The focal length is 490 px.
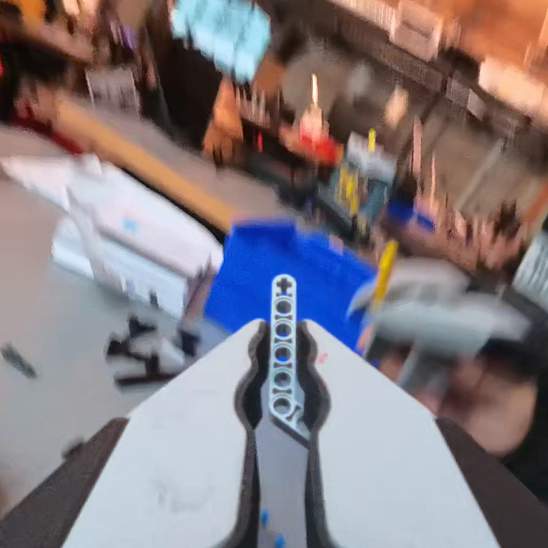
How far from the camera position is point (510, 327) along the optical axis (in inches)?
9.44

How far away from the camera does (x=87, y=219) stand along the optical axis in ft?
1.18

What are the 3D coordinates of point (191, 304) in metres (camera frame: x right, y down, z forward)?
(-0.087, 0.041, 0.530)

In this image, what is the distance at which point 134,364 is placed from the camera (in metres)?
0.37

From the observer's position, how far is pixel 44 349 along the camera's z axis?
13.22 inches

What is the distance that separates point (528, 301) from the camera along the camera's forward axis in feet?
0.99

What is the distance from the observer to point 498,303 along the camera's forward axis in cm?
27.4

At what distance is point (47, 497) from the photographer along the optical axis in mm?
73

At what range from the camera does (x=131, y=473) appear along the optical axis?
3.06 inches

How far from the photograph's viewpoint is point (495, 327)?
230 millimetres
